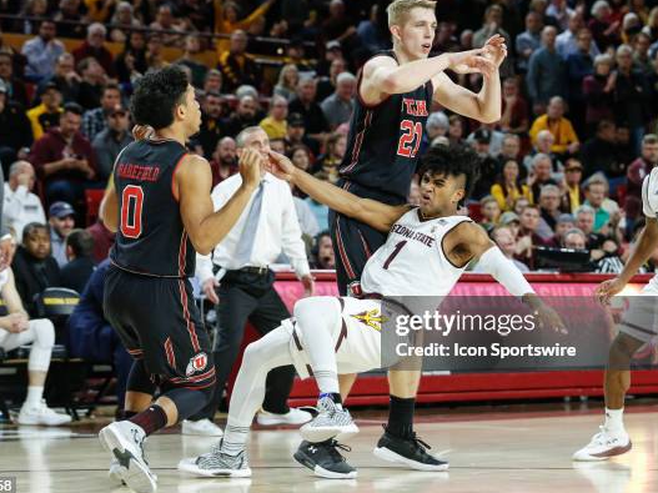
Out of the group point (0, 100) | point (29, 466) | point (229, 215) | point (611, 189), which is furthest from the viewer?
point (611, 189)

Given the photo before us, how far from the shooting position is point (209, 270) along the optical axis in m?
9.47

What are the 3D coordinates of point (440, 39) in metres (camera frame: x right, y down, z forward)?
(1.74, -3.24, 19.51)

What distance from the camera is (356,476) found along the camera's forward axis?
20.8 ft

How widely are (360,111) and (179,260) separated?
1.34 m

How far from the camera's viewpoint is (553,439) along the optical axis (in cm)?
844

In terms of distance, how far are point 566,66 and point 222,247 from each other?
34.0 feet

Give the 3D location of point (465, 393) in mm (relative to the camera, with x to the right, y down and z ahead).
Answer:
(1236, 1339, 11344)

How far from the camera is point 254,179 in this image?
18.9 ft

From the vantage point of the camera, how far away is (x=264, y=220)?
957 cm

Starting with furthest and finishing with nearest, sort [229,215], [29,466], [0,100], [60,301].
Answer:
[0,100], [60,301], [29,466], [229,215]

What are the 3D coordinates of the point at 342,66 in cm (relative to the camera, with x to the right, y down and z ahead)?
(19, -250, 1734)

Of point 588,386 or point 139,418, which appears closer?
point 139,418

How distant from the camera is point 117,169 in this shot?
606 cm

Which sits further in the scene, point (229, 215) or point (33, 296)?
point (33, 296)

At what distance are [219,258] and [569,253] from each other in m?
3.80

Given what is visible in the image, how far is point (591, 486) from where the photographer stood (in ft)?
19.5

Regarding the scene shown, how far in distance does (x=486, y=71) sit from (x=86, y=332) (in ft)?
15.8

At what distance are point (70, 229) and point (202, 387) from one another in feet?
21.3

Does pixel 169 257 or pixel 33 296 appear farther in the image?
pixel 33 296

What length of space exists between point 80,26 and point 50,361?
8089 millimetres

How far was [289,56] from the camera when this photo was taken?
1900 centimetres

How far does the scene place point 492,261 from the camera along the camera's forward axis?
641 centimetres
